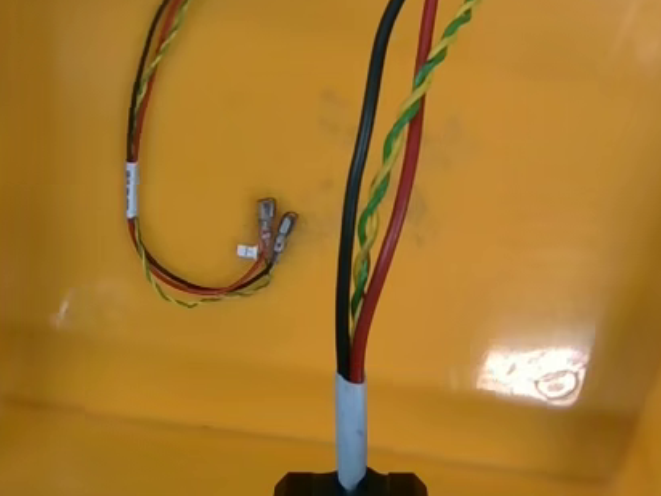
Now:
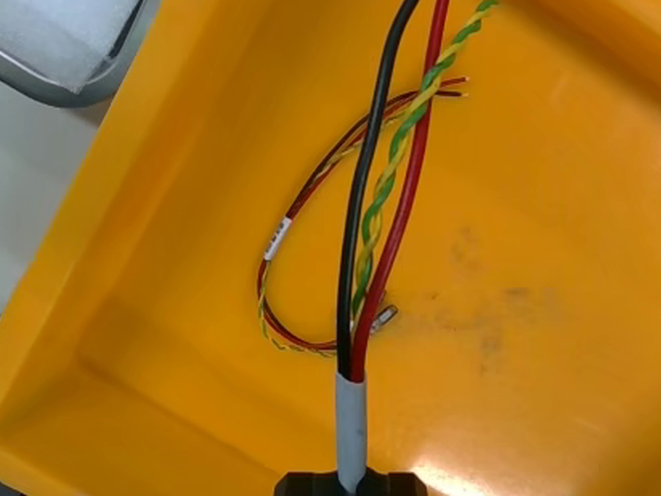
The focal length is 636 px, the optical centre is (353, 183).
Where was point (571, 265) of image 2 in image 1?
[462, 87]
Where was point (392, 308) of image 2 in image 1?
[290, 215]
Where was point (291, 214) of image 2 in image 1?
[132, 158]
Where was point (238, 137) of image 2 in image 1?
[33, 94]
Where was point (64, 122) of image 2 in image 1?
out of view
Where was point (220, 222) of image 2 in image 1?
[64, 196]
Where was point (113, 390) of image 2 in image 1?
[48, 417]
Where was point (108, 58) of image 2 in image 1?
out of view
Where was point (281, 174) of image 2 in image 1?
[100, 116]
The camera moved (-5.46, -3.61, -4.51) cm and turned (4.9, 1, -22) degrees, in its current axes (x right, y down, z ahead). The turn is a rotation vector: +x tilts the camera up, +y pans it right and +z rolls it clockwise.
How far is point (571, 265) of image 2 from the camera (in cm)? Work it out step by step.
Same point in image 1: (462, 87)
Lens distortion: small
With the camera's turn undone = (462, 87) rotated by (-4.9, -1, 22) degrees = (468, 186)
Disparity in x = 468 − 571 = -103 px
Pixels from centre = 468 − 353 = 115 px
Depth = (focal length × move right − pixels from centre × move ahead) / disparity = (636 × (-5.46) − 115 × (-4.51)) / (-103) = (-3472.56 − (-518.65)) / (-103) = -2953.91 / (-103) = 28.7 cm
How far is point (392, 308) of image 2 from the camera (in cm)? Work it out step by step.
Same point in image 1: (290, 215)
Lens distortion: small
With the camera's turn undone = (290, 215) rotated by (-4.9, -1, 22) degrees = (261, 240)
Disparity in x = 261 − 392 = -131 px
Pixels from centre = 261 − 353 = -92 px
Depth = (focal length × move right − pixels from centre × move ahead) / disparity = (636 × (-5.46) − (-92) × (-4.51)) / (-131) = (-3472.56 − 414.92) / (-131) = -3887.48 / (-131) = 29.7 cm
